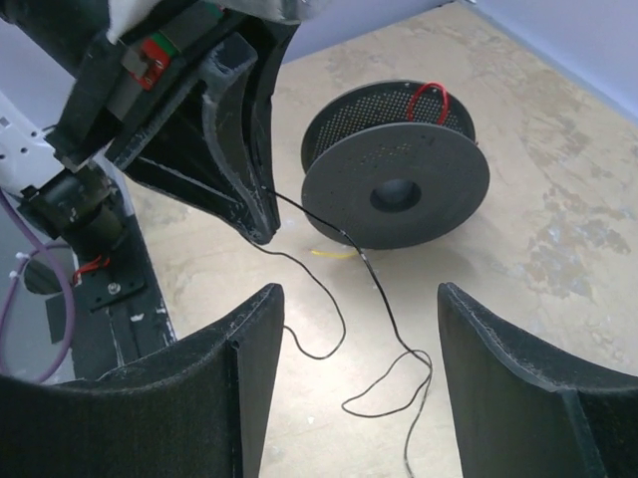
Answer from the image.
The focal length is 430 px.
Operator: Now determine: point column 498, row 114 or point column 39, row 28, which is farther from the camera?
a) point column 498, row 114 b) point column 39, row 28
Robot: a
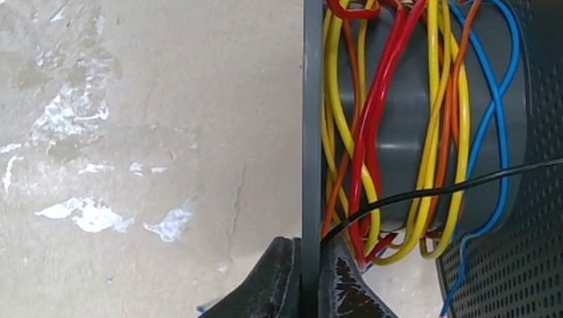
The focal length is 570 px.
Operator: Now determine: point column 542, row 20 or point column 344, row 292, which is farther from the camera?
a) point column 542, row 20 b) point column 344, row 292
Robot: a
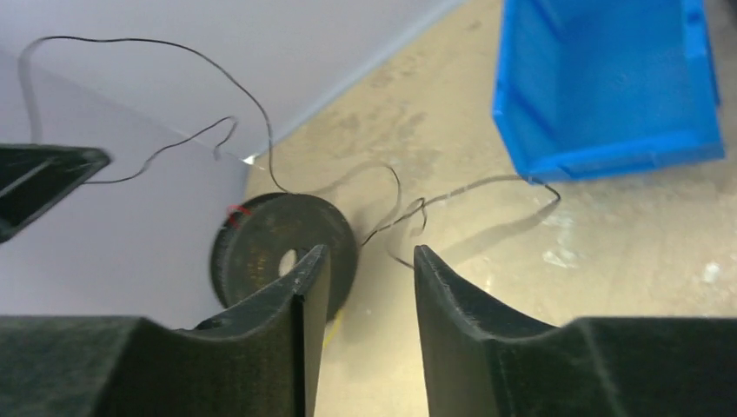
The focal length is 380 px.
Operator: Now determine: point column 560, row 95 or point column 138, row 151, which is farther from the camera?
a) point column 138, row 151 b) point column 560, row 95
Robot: a
